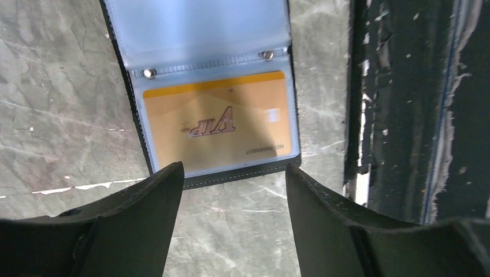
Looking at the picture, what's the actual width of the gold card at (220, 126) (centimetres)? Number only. 5.4
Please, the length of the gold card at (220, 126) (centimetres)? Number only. 8.5
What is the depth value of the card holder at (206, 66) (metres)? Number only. 0.146
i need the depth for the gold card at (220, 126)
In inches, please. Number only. 6.1
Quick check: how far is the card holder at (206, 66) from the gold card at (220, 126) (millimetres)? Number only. 37
